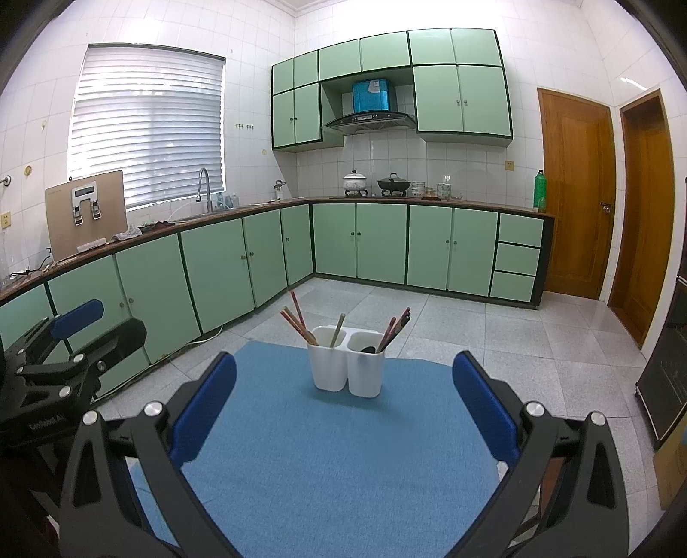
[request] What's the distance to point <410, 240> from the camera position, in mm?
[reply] approximately 2040 mm
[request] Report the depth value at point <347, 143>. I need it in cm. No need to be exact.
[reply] approximately 248 cm
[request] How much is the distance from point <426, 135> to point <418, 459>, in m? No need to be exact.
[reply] approximately 2.18 m
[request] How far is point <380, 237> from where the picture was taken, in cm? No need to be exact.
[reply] approximately 215 cm
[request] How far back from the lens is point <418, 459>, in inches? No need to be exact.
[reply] approximately 14 in
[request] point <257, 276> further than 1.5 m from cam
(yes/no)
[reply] yes
